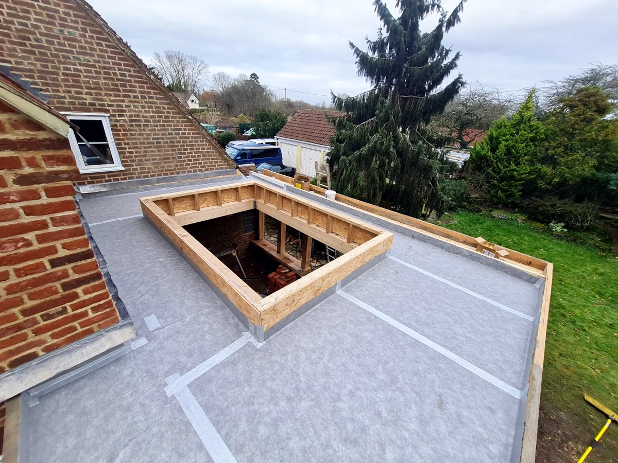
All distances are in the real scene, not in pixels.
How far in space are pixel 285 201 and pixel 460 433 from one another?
5797 mm

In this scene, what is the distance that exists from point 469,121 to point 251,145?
1755cm

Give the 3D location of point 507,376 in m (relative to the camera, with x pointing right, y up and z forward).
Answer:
(2.17, -1.59, 2.69)

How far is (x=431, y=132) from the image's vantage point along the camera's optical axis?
9.59 meters

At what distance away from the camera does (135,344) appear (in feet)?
8.52

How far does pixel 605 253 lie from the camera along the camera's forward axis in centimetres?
1047

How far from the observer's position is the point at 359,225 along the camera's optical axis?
16.6 feet

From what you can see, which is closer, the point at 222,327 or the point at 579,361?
the point at 222,327

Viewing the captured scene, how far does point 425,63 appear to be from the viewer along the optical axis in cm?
856

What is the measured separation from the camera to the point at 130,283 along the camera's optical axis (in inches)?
137

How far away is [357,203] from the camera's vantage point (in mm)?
7434

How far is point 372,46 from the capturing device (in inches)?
348

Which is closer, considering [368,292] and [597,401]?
[368,292]

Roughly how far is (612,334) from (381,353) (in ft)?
26.0

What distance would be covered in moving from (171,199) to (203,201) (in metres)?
0.82

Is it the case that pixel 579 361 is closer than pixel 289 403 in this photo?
No

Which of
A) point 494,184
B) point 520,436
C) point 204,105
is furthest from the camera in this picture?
point 204,105

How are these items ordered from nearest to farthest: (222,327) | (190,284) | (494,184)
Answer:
(222,327), (190,284), (494,184)

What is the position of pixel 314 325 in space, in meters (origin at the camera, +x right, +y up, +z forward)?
(0.07, -1.19, 3.08)

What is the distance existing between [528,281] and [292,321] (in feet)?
14.8

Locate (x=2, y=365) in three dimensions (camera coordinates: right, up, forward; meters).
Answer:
(-2.05, -0.90, 1.64)

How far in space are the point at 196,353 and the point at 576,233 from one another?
17.0 meters

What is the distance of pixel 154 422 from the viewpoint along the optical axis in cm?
198
